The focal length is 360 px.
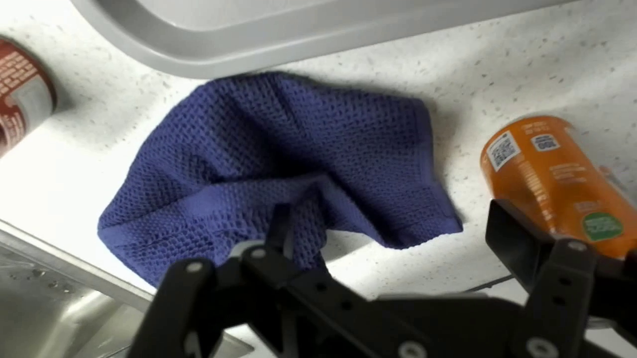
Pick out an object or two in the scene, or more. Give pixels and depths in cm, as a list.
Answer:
- crumpled purple cloth (278,159): 23.1 cm
- orange can (563,184): 16.9 cm

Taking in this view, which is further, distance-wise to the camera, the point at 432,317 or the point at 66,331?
the point at 66,331

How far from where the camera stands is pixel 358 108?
19.7 cm

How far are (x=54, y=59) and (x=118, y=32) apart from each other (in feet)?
0.203

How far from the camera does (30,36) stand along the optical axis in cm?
20.0

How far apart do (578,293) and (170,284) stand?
10.1 centimetres

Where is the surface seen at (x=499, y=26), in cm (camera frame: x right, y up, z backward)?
(8.9, 7.5, -18.2)

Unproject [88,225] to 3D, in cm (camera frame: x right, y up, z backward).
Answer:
(-19.6, -4.3, -30.5)

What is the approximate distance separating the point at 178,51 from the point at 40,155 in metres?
0.151

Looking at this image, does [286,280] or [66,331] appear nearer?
[286,280]

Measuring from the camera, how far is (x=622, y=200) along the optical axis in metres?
0.158

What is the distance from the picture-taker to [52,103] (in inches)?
8.49

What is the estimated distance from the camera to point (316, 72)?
20.3 cm

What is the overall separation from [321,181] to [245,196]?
2.09 inches

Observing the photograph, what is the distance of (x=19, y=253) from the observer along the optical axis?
0.334 m

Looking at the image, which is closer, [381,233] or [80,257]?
[381,233]

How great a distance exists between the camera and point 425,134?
0.654ft

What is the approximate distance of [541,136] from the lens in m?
0.197
